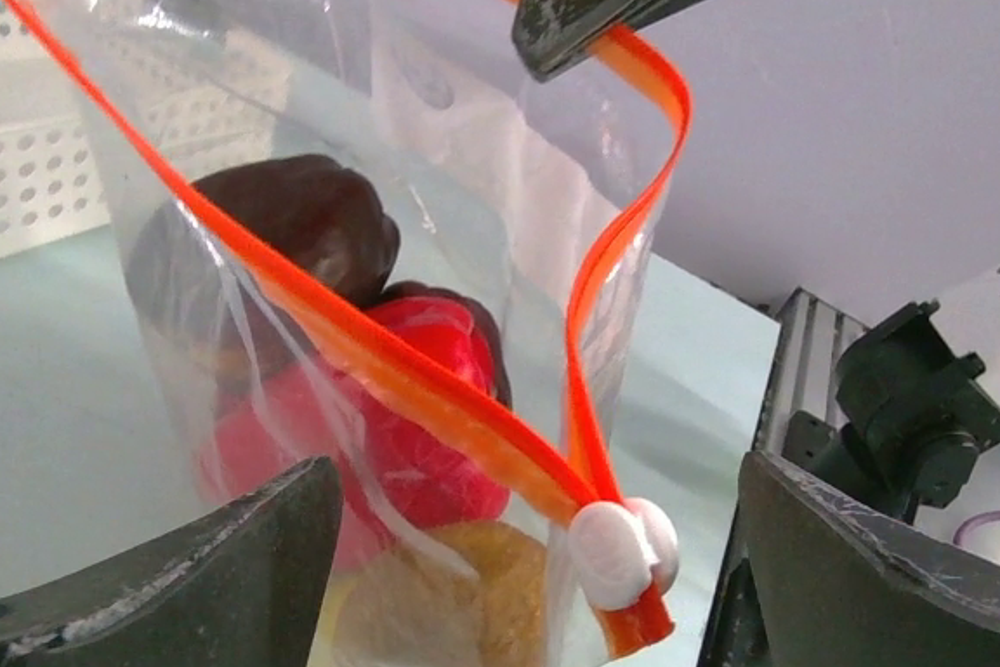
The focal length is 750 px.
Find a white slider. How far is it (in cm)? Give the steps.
Position in the image: (618, 537)
Edge pixels: (575, 566), (676, 535)
Apparent size = sqrt((676 - 575)^2 + (566 - 535)^2) = 106 px
Real size ≈ 1.6 cm
Depth = focal length * real size / apparent size = 750 * 1.6 / 106 = 11.3 cm
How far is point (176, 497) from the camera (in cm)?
33.9
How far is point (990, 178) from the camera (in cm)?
63.9
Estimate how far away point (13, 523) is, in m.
0.304
